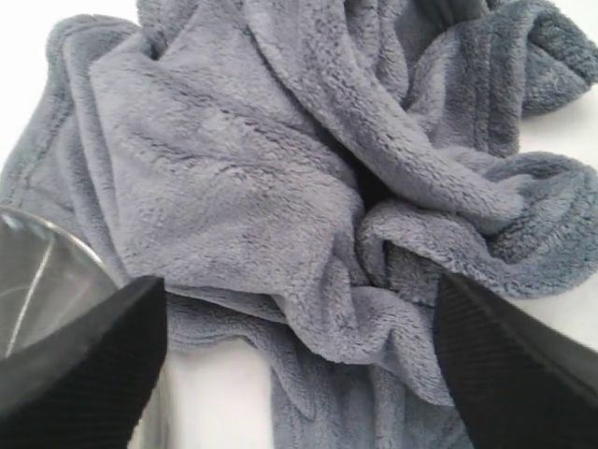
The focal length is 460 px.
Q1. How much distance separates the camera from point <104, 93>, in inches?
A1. 7.8 in.

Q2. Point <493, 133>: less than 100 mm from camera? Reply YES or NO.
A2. NO.

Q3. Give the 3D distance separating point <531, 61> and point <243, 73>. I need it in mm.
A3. They're about 146 mm apart.

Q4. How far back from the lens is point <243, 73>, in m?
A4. Point <243, 73> sits about 0.185 m away.

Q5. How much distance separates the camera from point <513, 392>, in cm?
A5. About 8.3 cm from the camera.

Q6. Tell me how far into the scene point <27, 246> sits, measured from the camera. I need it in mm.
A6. Close to 293 mm.

